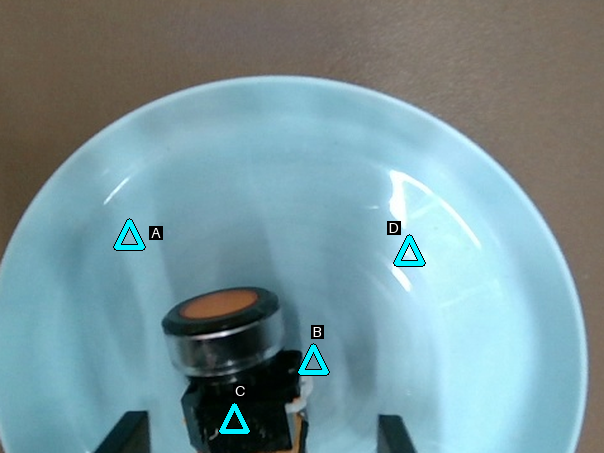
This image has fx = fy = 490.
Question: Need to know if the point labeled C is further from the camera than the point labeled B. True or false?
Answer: false

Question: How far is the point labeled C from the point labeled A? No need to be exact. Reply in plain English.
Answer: Somewhere around 7 cm.

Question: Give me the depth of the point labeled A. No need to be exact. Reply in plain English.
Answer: Somewhere near 16 cm.

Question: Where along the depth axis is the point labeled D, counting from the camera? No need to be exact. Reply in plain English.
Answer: About 15 cm from the camera.

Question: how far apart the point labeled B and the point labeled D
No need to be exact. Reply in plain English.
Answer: I'd say 5 cm.

